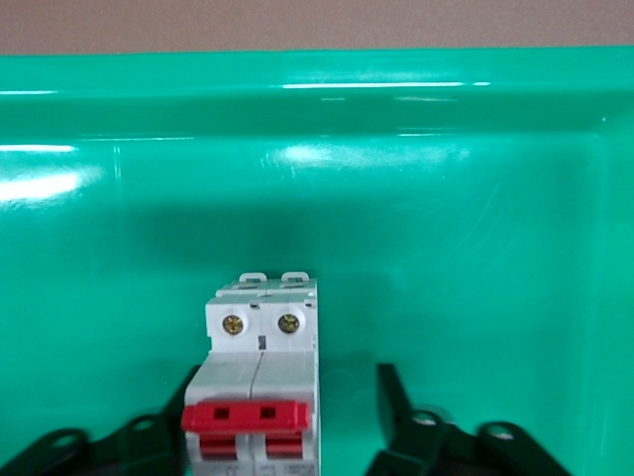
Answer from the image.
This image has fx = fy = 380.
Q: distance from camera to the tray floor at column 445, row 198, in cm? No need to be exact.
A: 16 cm
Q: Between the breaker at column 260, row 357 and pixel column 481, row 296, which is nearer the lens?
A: the breaker at column 260, row 357
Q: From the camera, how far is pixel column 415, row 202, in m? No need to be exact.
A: 0.16 m
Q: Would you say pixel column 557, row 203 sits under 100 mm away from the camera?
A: no
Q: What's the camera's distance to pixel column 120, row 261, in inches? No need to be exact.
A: 6 in
